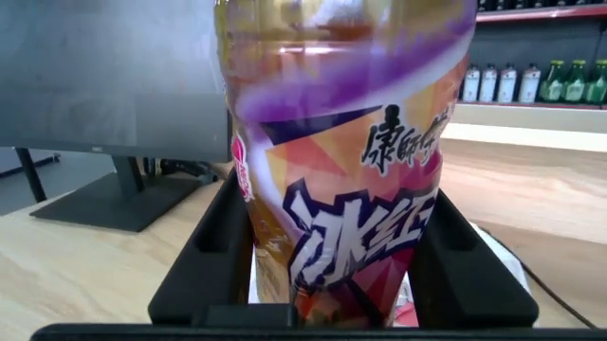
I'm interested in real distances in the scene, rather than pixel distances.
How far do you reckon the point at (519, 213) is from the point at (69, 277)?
around 628 millimeters
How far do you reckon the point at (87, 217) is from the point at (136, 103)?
around 212 millimeters
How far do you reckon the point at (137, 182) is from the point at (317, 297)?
around 590 millimeters
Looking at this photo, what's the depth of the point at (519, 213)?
around 454 millimeters
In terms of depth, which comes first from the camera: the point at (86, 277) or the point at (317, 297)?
the point at (317, 297)
